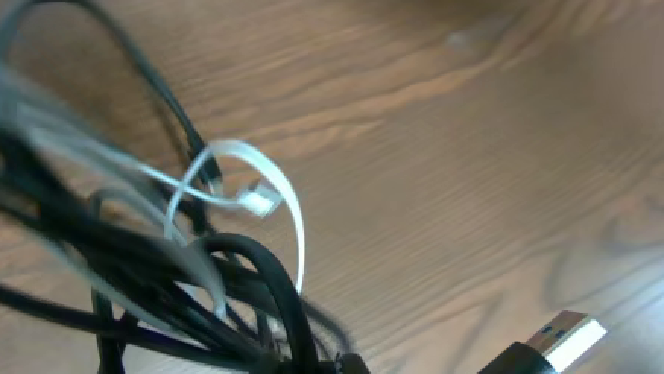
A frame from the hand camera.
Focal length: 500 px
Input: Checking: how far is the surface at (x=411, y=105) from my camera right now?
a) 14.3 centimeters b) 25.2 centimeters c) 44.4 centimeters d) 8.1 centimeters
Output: c)
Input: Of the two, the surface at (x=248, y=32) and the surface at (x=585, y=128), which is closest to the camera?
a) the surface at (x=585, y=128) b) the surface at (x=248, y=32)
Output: b)
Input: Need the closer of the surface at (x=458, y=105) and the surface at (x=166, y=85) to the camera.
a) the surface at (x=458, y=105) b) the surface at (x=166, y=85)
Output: b)
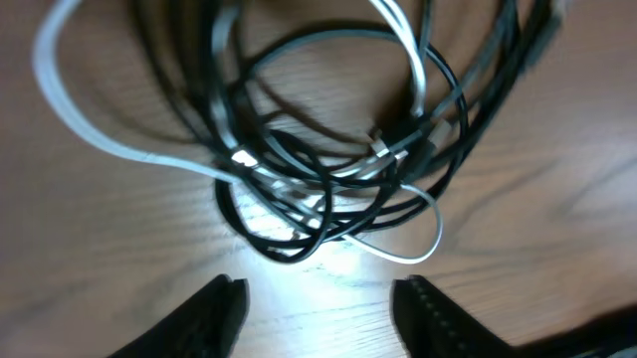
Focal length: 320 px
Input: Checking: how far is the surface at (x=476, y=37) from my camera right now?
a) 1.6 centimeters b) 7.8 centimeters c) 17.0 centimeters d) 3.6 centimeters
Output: c)
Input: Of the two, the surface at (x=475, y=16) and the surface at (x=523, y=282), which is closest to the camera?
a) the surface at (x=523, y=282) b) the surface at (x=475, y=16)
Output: b)
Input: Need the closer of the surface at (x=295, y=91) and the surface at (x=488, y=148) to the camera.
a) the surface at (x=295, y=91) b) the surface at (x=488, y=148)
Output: a)
